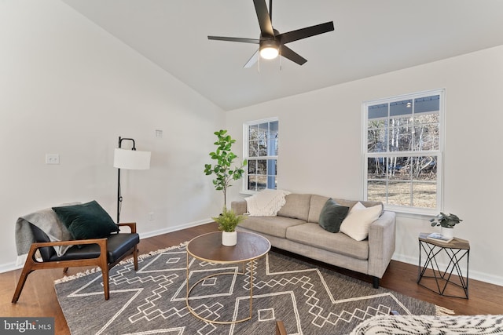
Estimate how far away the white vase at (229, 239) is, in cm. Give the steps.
Edge pixels: (229, 231), (229, 246)
Physical span ≈ 14.6 cm
Span in the image = 246 - 231 = 15 px
Focal length ≈ 230 px
Depth = focal length * physical span / span in the image = 230 * 14.6 / 15 = 223.9 cm
